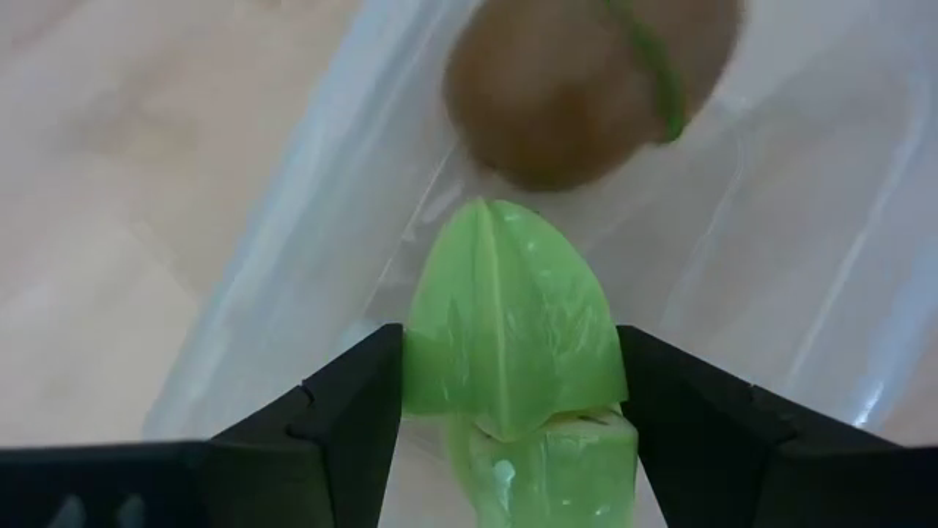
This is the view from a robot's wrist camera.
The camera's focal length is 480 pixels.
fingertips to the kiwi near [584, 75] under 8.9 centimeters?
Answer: yes
